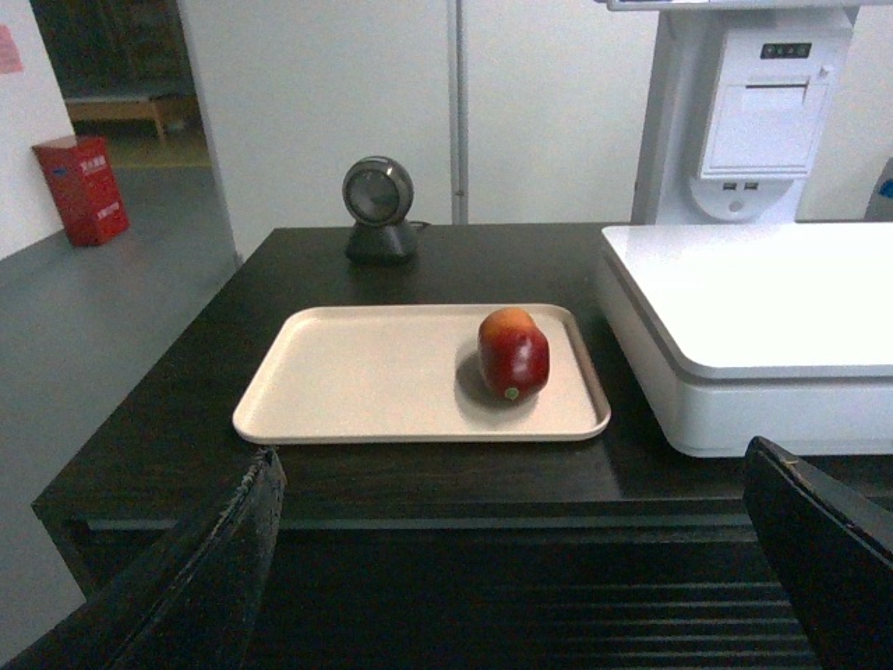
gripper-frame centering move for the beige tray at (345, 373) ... left: 11 centimetres, down: 21 centimetres
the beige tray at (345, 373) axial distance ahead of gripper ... 36 centimetres
